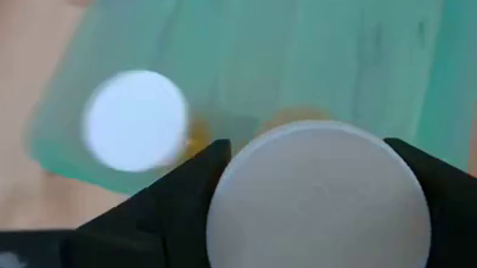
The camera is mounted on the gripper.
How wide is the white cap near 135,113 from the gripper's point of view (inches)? approximately 1.8 in
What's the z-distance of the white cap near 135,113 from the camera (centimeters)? approximately 17.0 cm
